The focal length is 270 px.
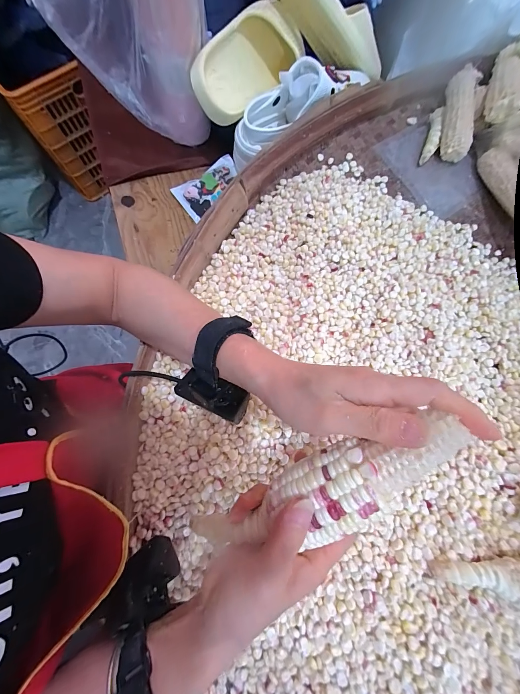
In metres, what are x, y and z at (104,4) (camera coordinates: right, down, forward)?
(-0.174, -0.383, 0.301)

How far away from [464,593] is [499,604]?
34 millimetres

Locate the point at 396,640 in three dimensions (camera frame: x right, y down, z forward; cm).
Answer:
(12.9, 27.8, 25.5)

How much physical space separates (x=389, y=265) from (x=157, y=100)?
0.40 m

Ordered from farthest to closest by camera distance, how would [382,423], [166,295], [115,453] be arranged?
[115,453] → [166,295] → [382,423]

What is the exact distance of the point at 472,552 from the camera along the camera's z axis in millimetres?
276

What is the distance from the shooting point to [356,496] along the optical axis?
15.8cm

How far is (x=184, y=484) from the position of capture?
0.30 meters

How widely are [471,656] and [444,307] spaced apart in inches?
14.09

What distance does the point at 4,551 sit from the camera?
0.16 meters

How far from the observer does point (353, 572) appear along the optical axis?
27.0cm

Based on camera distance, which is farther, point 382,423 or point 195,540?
point 195,540

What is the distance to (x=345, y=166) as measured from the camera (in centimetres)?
42.5

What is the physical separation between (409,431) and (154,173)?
51.6 centimetres

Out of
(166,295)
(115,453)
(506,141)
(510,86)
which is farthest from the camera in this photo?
(506,141)

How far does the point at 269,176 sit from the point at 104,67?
256mm

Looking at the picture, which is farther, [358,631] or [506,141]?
[506,141]

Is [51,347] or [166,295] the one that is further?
[51,347]

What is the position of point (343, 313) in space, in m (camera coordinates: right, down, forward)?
(0.109, -0.045, 0.353)

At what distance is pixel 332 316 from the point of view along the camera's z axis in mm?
347

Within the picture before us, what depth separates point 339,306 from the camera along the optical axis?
35.1 cm

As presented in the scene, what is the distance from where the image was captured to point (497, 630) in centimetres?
26.0

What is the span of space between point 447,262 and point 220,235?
322mm
